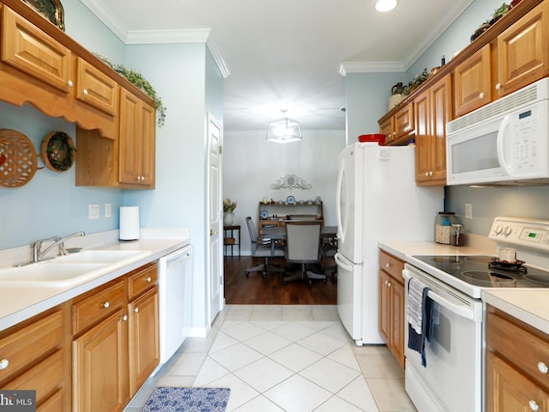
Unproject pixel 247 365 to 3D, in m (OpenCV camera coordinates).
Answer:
(-0.20, 1.20, 2.17)

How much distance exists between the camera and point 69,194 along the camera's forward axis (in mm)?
1992

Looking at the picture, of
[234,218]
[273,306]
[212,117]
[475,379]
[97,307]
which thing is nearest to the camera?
[475,379]

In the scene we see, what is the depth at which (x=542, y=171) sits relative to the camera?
45.0 inches

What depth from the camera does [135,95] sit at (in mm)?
2238

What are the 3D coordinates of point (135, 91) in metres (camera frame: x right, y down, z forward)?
(-1.07, -0.88, 2.22)

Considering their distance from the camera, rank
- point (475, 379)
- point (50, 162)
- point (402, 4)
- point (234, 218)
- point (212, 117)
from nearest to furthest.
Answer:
point (475, 379)
point (50, 162)
point (402, 4)
point (212, 117)
point (234, 218)

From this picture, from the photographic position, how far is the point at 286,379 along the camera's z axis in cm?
199

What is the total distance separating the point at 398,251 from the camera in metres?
1.93

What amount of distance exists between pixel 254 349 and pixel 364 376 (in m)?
0.89

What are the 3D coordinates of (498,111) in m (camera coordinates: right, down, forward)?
(1.10, -0.46, 1.39)

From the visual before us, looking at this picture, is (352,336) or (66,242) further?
(352,336)

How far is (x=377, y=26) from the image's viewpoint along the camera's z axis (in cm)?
249

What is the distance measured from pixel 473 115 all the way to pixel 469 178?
348mm

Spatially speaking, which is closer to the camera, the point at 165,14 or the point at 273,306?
the point at 165,14

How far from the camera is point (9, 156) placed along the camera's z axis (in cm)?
153

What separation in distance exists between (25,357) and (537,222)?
91.0 inches

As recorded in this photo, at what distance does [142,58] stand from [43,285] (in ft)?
7.42

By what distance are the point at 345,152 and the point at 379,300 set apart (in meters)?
1.30

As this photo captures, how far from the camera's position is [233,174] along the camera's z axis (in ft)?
21.6

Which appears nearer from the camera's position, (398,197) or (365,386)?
(365,386)

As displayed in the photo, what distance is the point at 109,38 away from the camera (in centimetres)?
243

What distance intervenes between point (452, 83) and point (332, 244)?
3.19m
